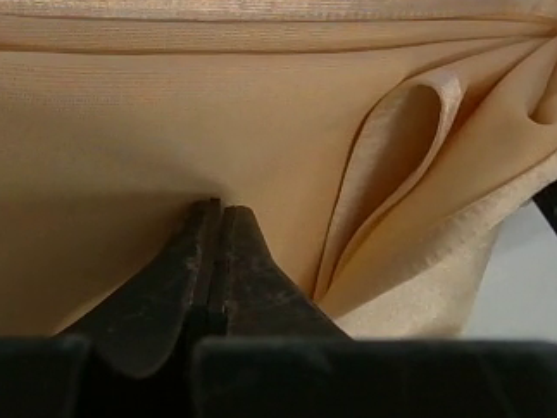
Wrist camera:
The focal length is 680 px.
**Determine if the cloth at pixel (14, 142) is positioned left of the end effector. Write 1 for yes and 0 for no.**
1

